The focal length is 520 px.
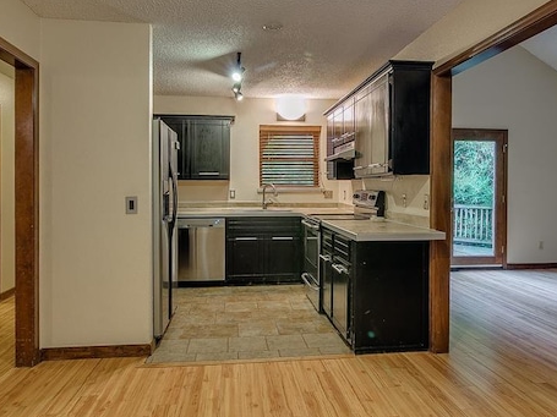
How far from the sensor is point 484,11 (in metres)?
3.01

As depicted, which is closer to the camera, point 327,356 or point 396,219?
point 327,356

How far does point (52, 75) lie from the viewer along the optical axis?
12.0ft

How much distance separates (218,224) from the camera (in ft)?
20.2

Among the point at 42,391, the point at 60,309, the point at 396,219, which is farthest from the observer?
the point at 396,219

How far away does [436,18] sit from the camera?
139 inches

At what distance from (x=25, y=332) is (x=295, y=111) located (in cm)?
429

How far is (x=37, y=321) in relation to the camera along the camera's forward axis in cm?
364

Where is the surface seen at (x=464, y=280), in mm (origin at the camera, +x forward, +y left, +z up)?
(6491, -2370, -920)

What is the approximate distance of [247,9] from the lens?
11.2ft

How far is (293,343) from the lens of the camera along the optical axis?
153 inches

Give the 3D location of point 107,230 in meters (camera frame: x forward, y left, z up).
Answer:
(3.71, 1.17, -0.15)

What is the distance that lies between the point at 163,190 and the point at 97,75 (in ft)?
3.00

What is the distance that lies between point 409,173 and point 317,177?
3.35 m

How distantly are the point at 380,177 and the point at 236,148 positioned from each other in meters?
2.90

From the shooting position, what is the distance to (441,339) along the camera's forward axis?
140 inches

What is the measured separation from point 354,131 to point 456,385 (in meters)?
2.65

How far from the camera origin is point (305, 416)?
263 centimetres

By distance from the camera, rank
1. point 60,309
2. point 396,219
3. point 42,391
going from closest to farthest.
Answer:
point 42,391, point 60,309, point 396,219

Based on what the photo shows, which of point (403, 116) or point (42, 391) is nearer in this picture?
point (42, 391)

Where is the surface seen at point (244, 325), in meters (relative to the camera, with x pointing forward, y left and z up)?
(4.43, 0.28, -0.99)

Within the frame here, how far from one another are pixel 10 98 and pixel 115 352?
11.6 ft

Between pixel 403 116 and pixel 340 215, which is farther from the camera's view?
pixel 340 215
